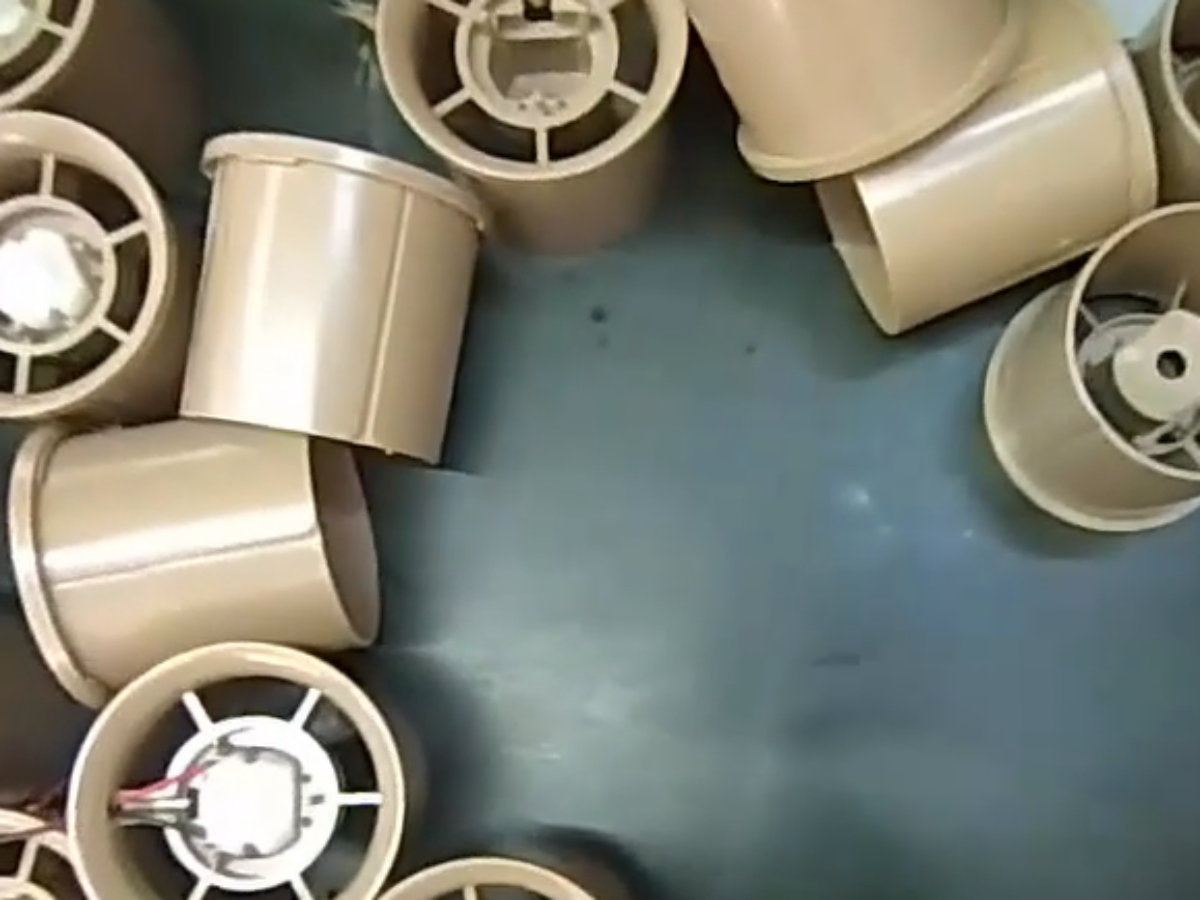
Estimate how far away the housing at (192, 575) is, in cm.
23.5
